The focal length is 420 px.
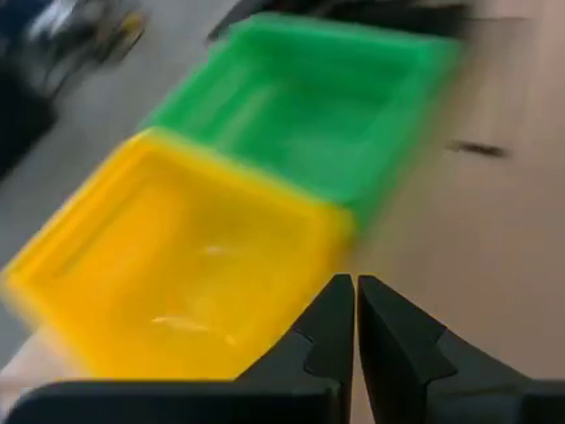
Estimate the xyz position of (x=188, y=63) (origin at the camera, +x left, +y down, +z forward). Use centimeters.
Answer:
(50.9, -81.7, 238.6)

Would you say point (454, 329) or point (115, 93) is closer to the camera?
point (454, 329)

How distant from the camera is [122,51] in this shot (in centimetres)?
271.8

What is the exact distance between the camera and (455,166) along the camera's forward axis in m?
0.417

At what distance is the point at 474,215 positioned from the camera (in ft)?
1.257

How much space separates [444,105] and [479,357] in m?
0.453

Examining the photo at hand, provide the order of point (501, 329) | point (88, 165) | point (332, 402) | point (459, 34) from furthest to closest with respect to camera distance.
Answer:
point (88, 165) > point (459, 34) > point (501, 329) > point (332, 402)

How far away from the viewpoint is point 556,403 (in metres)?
0.033

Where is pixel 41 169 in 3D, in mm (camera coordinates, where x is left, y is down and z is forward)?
(1263, -222, 2323)

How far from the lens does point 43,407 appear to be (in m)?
0.037

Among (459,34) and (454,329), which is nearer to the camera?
(454,329)

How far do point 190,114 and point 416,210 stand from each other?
0.750 ft

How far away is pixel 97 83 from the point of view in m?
2.616

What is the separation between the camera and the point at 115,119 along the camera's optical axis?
7.658 ft

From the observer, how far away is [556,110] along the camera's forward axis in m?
0.408

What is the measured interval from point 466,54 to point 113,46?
277.4 centimetres

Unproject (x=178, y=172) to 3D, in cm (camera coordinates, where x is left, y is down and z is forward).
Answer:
(6.9, -2.7, 29.1)

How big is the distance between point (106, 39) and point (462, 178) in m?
3.013

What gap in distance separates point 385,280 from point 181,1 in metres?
2.900

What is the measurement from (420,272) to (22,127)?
2583mm

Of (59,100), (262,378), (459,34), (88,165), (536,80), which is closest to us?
(262,378)

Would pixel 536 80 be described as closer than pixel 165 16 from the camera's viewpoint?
Yes

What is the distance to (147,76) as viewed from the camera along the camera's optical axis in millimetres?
2455
